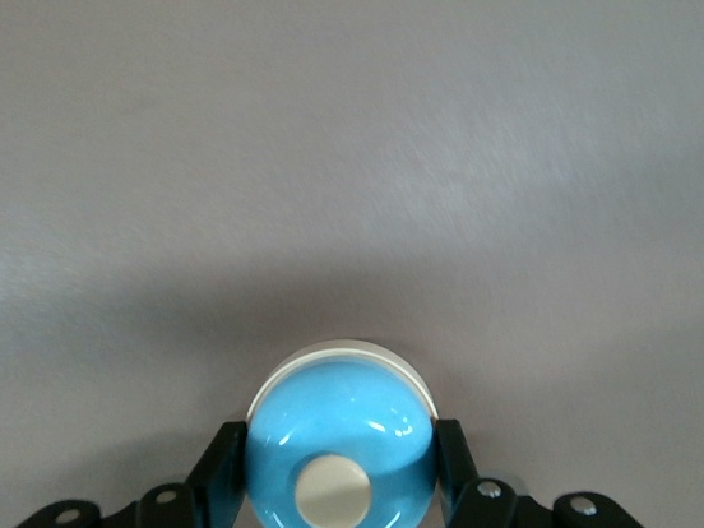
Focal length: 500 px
> Which one is deeper in the image, the point at column 554, row 337 or the point at column 578, row 523?
The more distant is the point at column 554, row 337.
> Can you tell me whether the point at column 427, row 492 or the point at column 594, row 519 is closer to the camera?
The point at column 594, row 519 is nearer the lens.
> Find the depth of the point at column 190, row 242. Roughly is fine.
0.16 metres.
> How far do you reckon the point at column 427, row 492 is from the point at column 554, row 337? Roughly is fine.
Roughly 0.07 metres in a straight line.
> How far is the point at column 262, row 74 from where the picture was taken? Roughly is fine.
The depth is 0.16 metres.
> what is distance of the point at column 434, row 461 to the camera
Roughly is fine.
It's 0.14 metres away.
